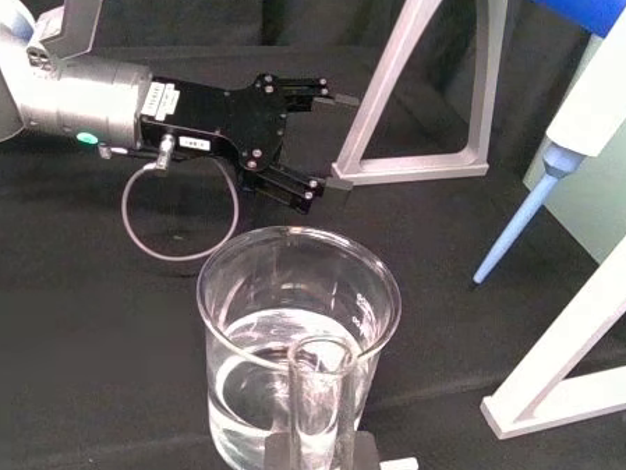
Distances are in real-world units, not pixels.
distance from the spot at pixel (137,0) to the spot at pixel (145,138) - 44.9 centimeters
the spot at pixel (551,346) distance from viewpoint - 32.0 centimeters
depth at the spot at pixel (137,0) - 73.8 centimeters
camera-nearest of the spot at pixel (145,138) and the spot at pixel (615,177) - the spot at pixel (145,138)
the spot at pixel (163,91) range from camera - 38.1 centimeters
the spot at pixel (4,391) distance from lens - 32.7 centimeters
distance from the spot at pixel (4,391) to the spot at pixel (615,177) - 85.9 centimeters
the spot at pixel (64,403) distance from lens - 32.6 centimeters
